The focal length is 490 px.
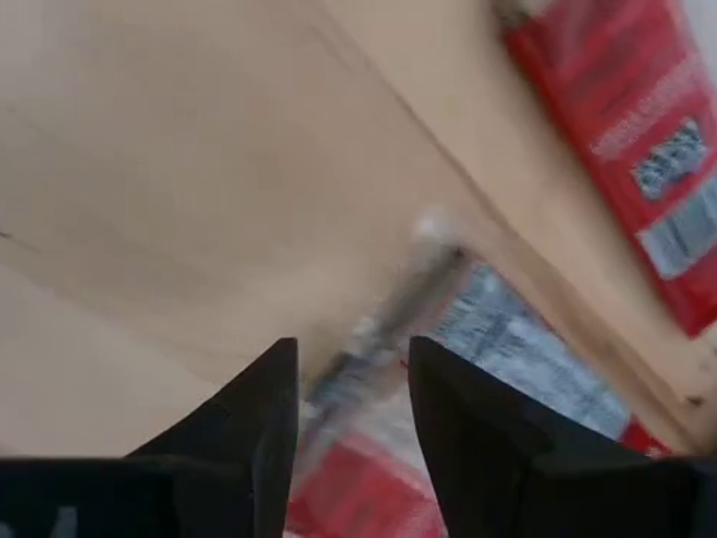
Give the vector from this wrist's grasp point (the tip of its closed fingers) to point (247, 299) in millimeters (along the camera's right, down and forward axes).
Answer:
(-30, -11, 18)

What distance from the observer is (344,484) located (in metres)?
0.148

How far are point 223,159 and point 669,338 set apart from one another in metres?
0.200

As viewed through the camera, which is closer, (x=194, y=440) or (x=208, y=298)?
(x=194, y=440)

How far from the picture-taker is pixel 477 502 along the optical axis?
7.5 cm

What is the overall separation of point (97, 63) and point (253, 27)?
0.035 meters

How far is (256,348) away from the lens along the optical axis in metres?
0.133

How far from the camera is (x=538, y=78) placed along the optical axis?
0.139 meters

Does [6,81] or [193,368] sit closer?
[6,81]

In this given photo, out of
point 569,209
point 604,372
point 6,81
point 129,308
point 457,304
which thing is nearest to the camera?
point 6,81

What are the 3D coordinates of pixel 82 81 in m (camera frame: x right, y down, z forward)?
(-0.058, -0.040, 0.097)

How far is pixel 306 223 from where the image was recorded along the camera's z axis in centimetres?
12.8

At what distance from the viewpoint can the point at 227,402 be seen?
7.1 centimetres

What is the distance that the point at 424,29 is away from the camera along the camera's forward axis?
4.97 inches

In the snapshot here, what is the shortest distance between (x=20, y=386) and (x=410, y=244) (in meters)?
0.109

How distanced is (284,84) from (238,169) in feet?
0.076

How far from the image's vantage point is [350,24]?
0.385 feet

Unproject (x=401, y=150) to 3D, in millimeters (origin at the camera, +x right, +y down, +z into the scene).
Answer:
(11, -32, 134)

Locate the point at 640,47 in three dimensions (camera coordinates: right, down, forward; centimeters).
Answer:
(7.8, -6.2, 14.2)

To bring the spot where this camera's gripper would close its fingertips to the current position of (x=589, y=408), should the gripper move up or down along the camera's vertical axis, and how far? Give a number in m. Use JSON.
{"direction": "down", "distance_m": 0.032}

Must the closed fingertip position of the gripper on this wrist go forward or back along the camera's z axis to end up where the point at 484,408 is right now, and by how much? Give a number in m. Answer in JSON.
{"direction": "back", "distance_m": 0.036}

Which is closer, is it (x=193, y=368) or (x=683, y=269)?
(x=193, y=368)

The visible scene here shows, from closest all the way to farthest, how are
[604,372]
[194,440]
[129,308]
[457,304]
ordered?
[194,440] < [129,308] < [457,304] < [604,372]

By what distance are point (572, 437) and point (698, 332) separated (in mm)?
182

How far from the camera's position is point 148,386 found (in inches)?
4.84

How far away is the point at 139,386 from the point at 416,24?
11.7cm

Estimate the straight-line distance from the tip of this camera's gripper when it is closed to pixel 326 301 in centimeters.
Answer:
3.2
